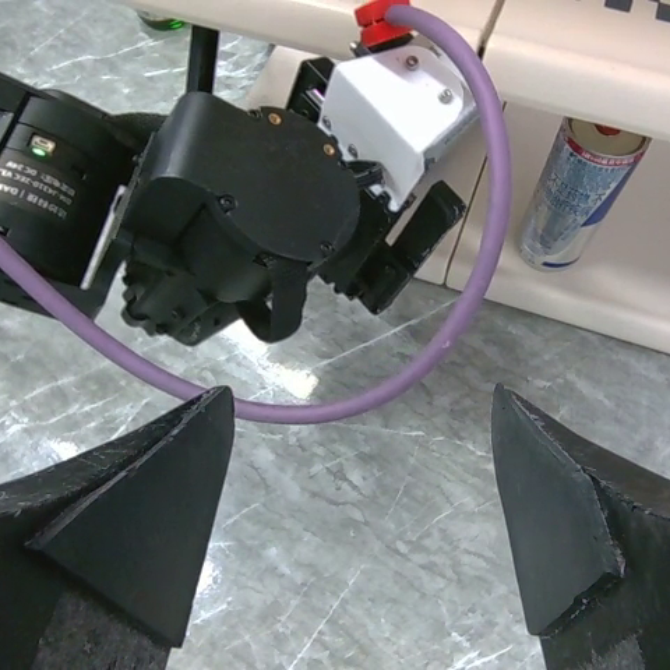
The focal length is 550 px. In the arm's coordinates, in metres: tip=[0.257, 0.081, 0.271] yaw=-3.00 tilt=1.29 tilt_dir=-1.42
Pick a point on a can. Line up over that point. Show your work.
Can: at (593, 159)
Spot straight below the gripper: (382, 506)
Error right in the picture ≈ 0.127 m
Error up in the picture ≈ 0.178 m
Picture right, in the arm's axes = (cos(yaw), sin(yaw)) = (cos(-3.00), sin(-3.00)) = (-0.990, -0.141)
Picture up, in the arm's axes = (-sin(yaw), cos(yaw)) = (0.141, -0.990)
Move = error right × picture right + error up × picture up = 0.127 × (-0.990, -0.141) + 0.178 × (0.141, -0.990) = (-0.101, -0.194) m
New position = tip + move = (0.257, 0.081) + (-0.101, -0.194) = (0.156, -0.113) m
Distance to move = √((-0.101)² + (-0.194)²) = 0.219 m
Lined up before moving (within 0.02 m)? 0.219 ≥ 0.02, so no
